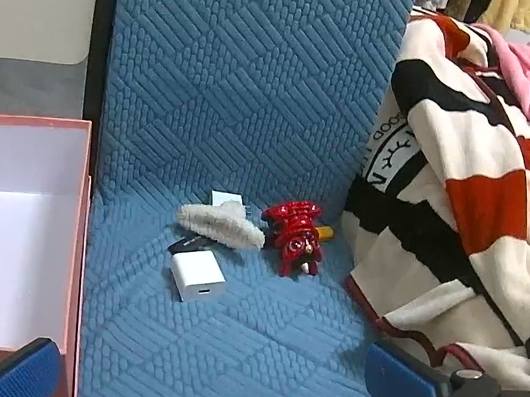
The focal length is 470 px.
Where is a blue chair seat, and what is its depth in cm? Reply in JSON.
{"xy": [215, 355], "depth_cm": 47.9}
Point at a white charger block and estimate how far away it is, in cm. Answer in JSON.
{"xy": [195, 275], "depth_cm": 52.4}
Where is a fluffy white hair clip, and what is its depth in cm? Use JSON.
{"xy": [220, 227], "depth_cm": 58.5}
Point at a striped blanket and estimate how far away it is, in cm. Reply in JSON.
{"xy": [498, 230], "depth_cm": 41.7}
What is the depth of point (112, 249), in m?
0.563
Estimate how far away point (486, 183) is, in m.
0.453
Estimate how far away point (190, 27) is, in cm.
50.6
